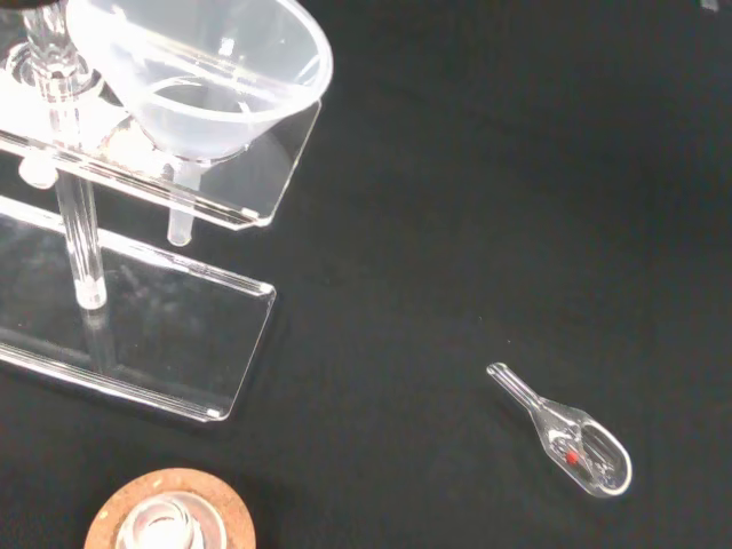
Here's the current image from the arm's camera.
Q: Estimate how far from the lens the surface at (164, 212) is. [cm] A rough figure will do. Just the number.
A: 46
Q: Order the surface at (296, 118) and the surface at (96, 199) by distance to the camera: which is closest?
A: surface at (296, 118)
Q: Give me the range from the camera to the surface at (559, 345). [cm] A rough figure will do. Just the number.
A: 48
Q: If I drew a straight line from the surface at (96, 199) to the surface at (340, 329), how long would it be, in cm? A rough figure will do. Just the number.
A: 18
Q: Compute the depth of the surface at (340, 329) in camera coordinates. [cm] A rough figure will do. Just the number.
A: 45
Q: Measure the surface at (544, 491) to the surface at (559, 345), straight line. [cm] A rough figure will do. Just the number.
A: 10
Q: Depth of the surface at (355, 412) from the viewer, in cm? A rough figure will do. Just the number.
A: 42
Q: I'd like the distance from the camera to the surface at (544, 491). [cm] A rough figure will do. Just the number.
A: 42
